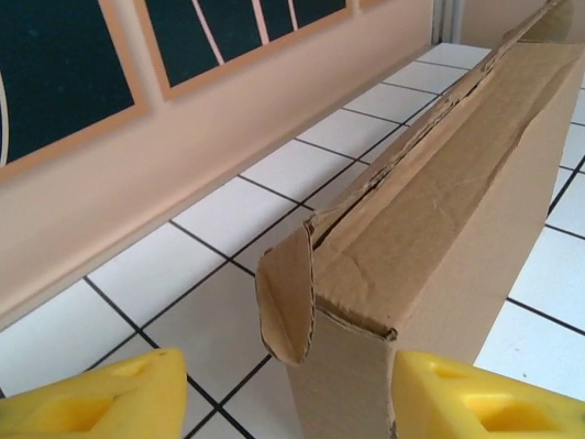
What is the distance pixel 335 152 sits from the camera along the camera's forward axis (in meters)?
0.526

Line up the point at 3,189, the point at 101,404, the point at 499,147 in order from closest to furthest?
1. the point at 101,404
2. the point at 499,147
3. the point at 3,189

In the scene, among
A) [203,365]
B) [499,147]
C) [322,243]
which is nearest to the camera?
[322,243]

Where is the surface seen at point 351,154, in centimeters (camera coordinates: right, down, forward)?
(7.0, -7.7, 51.7)

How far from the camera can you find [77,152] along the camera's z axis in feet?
1.308

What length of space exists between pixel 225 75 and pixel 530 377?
41.1 centimetres

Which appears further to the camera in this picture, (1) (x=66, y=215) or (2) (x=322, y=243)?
(1) (x=66, y=215)

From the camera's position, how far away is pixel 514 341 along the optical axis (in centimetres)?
30.7

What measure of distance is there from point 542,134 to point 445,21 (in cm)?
64.6

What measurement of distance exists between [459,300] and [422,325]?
4.8cm

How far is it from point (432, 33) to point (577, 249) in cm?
58.2

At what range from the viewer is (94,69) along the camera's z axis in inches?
15.10

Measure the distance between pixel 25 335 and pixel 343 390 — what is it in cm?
30.8

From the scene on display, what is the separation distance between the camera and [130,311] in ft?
1.199

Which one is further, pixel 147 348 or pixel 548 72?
pixel 147 348

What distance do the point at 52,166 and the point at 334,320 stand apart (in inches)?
13.47

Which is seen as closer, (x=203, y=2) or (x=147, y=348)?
(x=147, y=348)

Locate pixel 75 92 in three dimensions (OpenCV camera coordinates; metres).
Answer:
(-0.194, -0.113, 0.379)

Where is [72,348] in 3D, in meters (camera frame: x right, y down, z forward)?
(-0.176, 0.103, 0.342)

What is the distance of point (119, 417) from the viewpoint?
65 mm

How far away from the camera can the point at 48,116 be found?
14.54 inches

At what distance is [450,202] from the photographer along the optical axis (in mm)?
184

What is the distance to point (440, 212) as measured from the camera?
0.180 m
